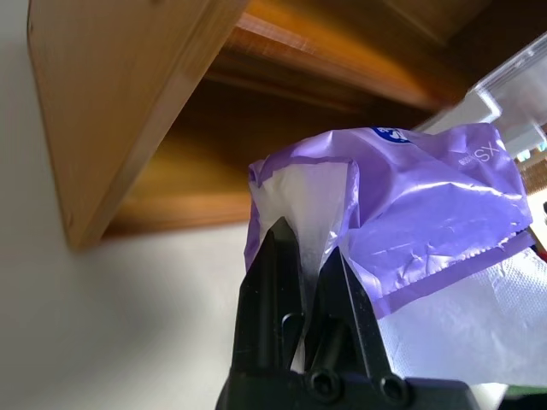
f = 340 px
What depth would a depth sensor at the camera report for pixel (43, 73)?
20.1 cm
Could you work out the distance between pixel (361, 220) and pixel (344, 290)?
2.9 cm
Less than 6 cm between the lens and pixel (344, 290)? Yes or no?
No
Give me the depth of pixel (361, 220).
9.7 cm
